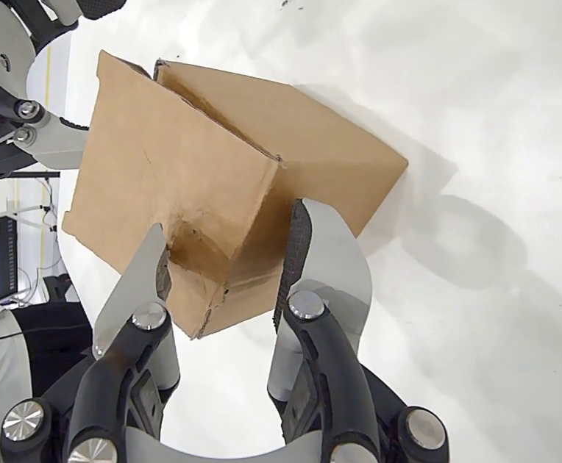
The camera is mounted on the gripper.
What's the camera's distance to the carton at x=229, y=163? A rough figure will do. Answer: Looks like 4 in.
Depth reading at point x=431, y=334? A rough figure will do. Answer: Estimated at 6 in.
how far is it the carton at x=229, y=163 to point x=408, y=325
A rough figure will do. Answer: Roughly 4 in in a straight line.
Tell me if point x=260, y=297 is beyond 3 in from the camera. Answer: yes
